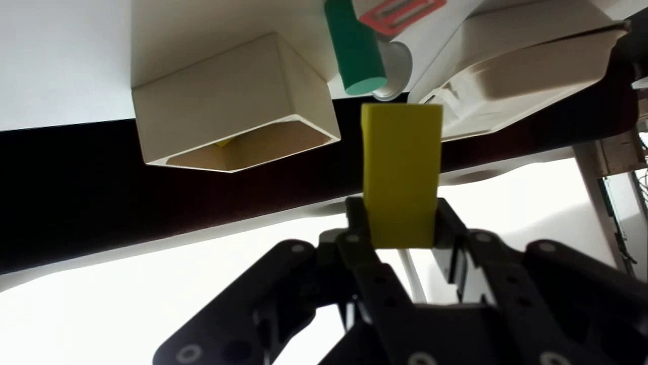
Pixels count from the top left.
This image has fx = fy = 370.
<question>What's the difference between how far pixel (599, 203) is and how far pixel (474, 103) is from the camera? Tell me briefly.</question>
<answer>By about 57.2 inches.</answer>
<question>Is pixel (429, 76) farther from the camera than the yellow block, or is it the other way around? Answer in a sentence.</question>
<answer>My answer is pixel (429, 76).</answer>
